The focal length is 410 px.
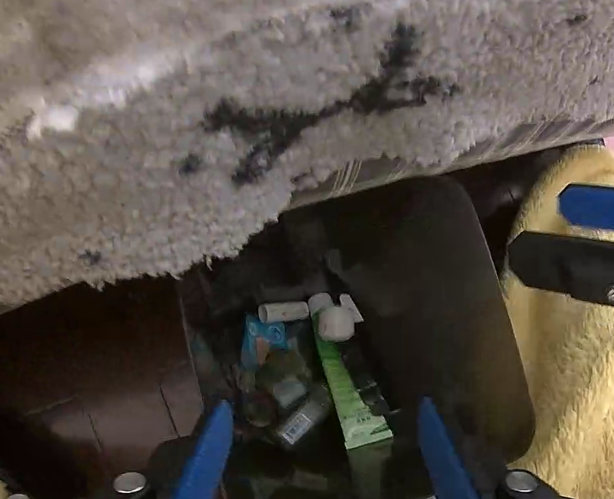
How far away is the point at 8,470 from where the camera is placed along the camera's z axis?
0.277 meters

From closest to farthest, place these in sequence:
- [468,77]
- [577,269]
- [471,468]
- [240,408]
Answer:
[471,468] → [577,269] → [468,77] → [240,408]

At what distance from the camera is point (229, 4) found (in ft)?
0.270

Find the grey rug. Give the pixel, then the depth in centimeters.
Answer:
(195, 72), 9.6 centimeters

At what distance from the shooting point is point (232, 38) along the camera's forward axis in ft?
0.301

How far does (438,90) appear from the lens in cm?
14.1

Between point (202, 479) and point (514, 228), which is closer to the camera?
point (202, 479)

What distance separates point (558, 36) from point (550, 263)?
0.099 meters

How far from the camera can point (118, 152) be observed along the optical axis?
0.349ft

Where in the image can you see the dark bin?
(434, 297)

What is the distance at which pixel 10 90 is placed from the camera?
71 millimetres

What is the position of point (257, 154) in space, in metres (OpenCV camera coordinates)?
(-0.017, -0.033, 0.139)

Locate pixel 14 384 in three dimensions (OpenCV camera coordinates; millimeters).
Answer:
(-308, 127, 328)

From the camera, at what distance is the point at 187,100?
0.338 ft

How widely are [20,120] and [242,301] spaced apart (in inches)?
13.06

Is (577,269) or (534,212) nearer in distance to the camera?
(577,269)

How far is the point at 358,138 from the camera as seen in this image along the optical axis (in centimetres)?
15.8

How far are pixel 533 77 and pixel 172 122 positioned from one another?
0.149m

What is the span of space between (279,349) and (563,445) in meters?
0.272
